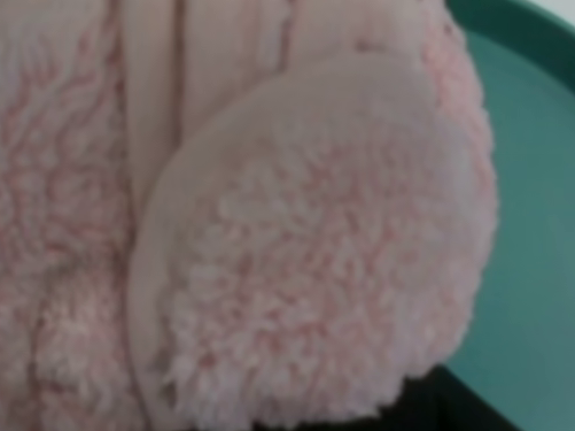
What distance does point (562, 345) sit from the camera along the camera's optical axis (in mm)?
168

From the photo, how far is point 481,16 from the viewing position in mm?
178

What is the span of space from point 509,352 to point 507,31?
0.079m

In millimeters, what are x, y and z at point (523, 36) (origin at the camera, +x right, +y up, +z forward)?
(59, 45, 178)

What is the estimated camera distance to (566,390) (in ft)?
0.545

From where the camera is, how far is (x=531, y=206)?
173mm

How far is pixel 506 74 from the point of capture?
17.9cm

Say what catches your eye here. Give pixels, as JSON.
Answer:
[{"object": "towel", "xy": [281, 246]}, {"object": "plate", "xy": [557, 256]}]

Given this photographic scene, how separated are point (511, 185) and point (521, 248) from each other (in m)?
0.016

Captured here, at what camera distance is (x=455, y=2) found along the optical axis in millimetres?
177

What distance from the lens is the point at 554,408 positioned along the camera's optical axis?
166 millimetres

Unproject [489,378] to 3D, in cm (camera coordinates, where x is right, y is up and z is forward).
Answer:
(4.8, -3.9, 16.7)

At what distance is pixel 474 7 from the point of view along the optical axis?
0.581 ft
